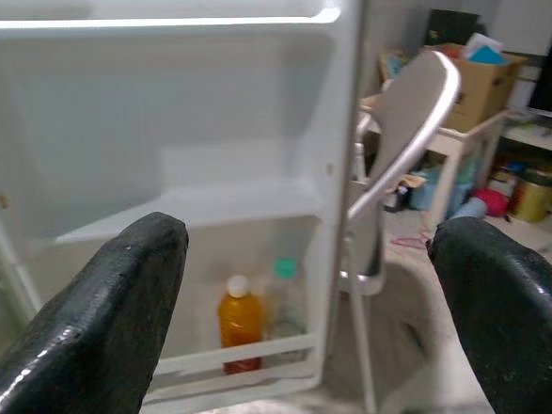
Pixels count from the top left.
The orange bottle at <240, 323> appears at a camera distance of 0.554 m.
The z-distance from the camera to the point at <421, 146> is 0.544 m.
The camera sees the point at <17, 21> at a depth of 0.304 m.
